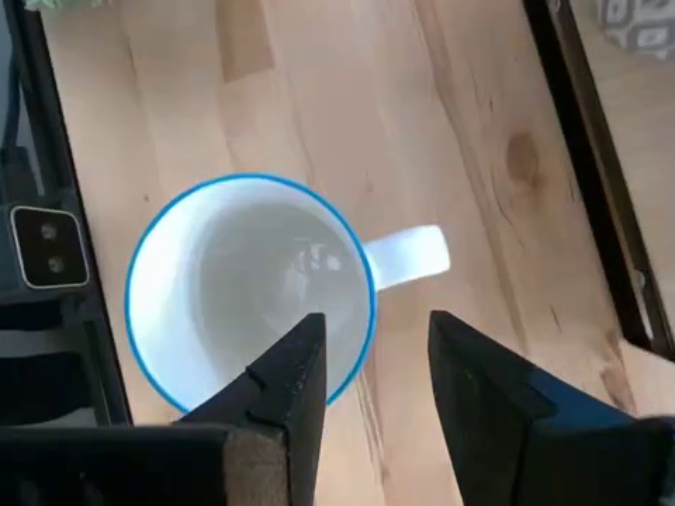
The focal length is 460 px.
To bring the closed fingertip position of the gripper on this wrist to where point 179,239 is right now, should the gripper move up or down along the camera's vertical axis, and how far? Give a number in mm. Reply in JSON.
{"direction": "up", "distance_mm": 23}

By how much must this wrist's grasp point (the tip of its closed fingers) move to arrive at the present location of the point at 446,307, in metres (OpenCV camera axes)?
(0.048, 0.010, 0.137)

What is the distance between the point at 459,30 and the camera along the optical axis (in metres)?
0.248

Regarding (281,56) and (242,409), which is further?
(281,56)

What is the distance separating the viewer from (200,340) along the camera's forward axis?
6.62 inches

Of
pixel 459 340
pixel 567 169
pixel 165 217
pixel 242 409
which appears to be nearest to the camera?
pixel 242 409

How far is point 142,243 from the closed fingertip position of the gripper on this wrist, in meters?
0.091

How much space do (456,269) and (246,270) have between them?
11.8 cm

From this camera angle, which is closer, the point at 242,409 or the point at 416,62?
the point at 242,409

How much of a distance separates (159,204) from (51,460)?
248 mm

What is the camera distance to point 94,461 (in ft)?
0.114

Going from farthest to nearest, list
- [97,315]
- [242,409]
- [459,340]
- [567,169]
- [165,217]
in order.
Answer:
[97,315]
[567,169]
[165,217]
[459,340]
[242,409]

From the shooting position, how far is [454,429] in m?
0.087

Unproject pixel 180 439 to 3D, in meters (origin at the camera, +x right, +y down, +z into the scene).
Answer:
(-0.012, 0.014, 0.035)

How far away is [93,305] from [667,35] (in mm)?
318

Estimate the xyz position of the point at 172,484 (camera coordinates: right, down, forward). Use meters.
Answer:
(-0.013, 0.018, 0.036)

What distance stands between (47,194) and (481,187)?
23.9cm

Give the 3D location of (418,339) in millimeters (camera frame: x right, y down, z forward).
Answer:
(44, 47, 247)

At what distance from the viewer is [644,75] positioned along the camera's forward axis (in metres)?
0.195

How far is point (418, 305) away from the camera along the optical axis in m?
0.247

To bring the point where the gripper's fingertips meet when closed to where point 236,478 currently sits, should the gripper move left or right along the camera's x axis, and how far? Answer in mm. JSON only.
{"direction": "left", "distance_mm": 18}

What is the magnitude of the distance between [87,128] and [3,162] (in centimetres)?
5.1

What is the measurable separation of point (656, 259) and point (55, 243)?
287mm

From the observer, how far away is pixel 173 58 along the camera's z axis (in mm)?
266

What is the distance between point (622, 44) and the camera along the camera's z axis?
0.197 metres

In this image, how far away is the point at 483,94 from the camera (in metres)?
0.246

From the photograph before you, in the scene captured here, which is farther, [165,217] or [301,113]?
[301,113]
